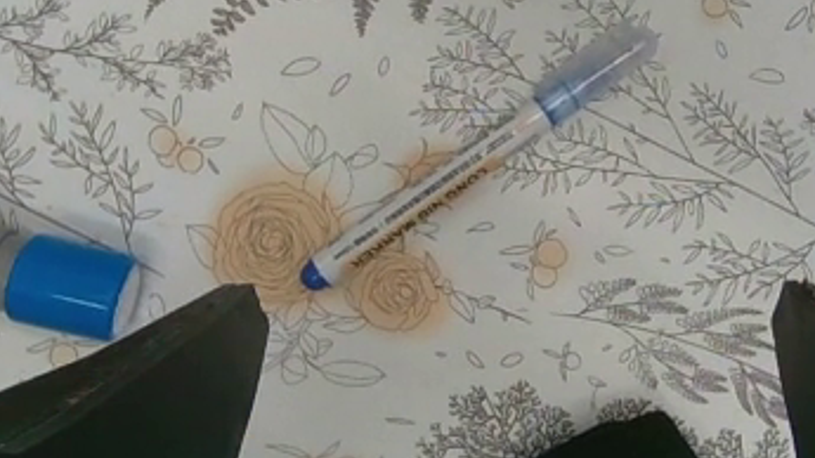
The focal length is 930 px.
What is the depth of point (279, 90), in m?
0.296
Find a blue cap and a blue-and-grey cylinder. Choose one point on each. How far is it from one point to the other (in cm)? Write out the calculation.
Blue cap: pixel (594, 72), depth ≈ 29.4 cm
Blue-and-grey cylinder: pixel (12, 270), depth ≈ 26.8 cm
Difference in the image plane ≈ 18.1 cm
Depth difference = 29.4 − 26.8 = 2.6 cm
Total distance = √(difference in the image plane² + depth difference²) = √(18.1² + 2.6²) = 18.3 cm
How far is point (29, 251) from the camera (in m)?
0.272
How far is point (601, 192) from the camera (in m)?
0.305
